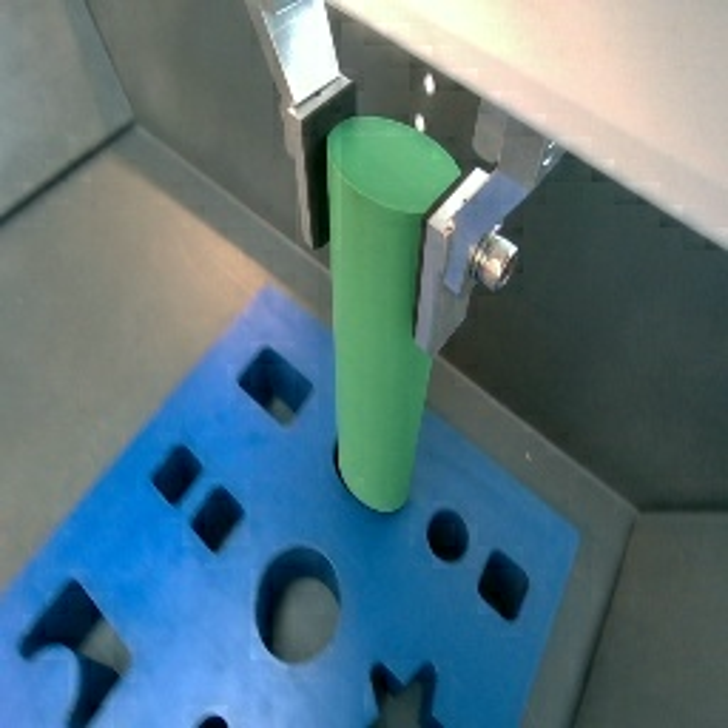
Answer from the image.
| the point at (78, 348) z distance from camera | 346 mm |
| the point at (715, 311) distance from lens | 230 mm |
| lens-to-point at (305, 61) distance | 127 mm |
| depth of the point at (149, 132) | 467 mm |
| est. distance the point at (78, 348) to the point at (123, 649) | 183 mm |
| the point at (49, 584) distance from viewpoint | 222 mm |
